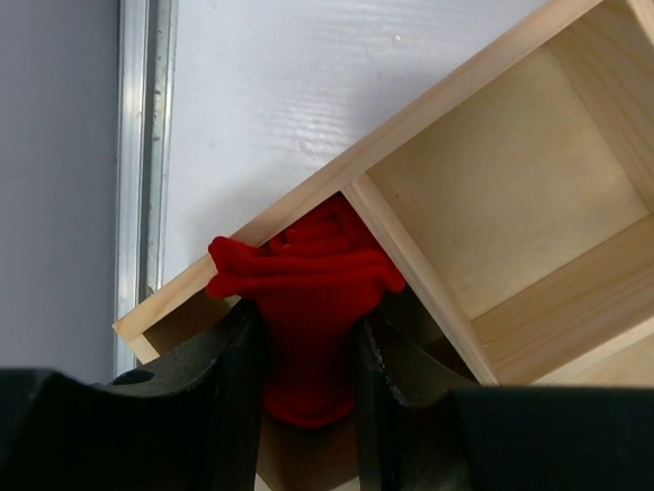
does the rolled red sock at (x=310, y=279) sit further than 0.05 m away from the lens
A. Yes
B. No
A. Yes
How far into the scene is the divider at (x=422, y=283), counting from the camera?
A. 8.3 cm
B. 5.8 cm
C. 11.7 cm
C. 11.7 cm
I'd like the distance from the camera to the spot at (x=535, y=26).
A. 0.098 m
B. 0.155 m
A. 0.098 m
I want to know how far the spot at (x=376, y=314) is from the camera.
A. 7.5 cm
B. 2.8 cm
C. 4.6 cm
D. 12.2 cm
D. 12.2 cm
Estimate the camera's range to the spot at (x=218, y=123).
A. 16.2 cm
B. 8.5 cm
A. 16.2 cm
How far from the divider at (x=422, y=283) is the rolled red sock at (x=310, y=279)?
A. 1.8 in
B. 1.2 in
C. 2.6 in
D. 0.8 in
B. 1.2 in
